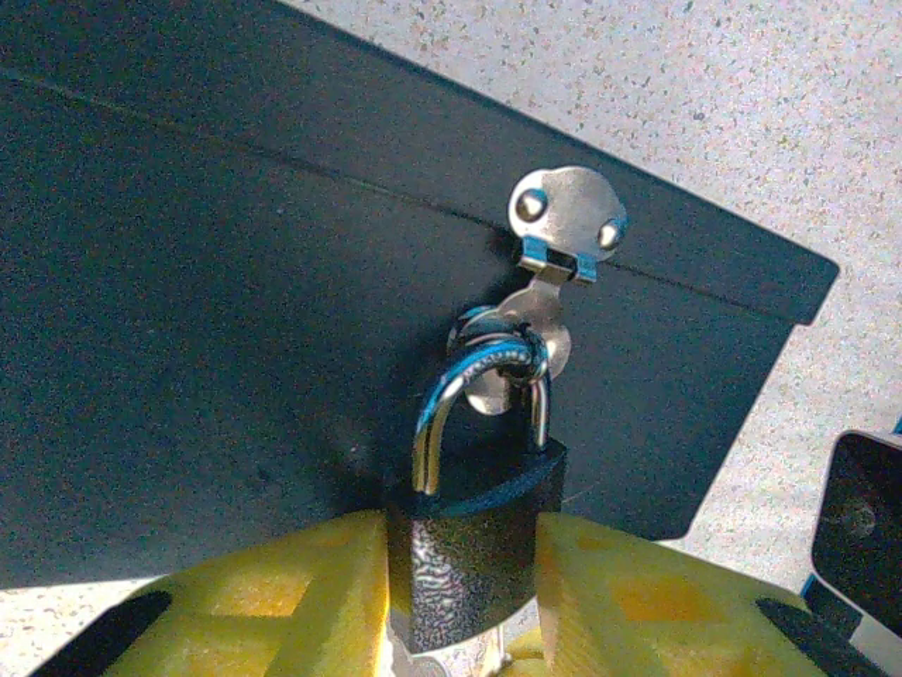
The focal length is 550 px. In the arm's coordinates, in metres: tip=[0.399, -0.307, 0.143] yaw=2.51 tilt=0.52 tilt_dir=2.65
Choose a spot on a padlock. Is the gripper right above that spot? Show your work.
Padlock: pixel (461, 539)
Where the gripper would land: (458, 539)
Gap right in the image ≈ -0.005 m
Gap up in the image ≈ 0.012 m
Image right, in the arm's axes = (cos(yaw), sin(yaw)) = (cos(2.51), sin(2.51)) = (-0.807, 0.590)
Image up, in the arm's axes = (-sin(yaw), cos(yaw)) = (-0.590, -0.807)
Move = gap right * image right + gap up * image up = -0.005 * (-0.807, 0.590) + 0.012 * (-0.590, -0.807) = (-0.003, -0.013) m
New position = tip + move = (0.399, -0.307) + (-0.003, -0.013) = (0.396, -0.320) m
Length of the move = sqrt((-0.003)^2 + (-0.013)^2) = 0.013 m
Lined up (within 0.02 m)? 0.013 < 0.02, so yes
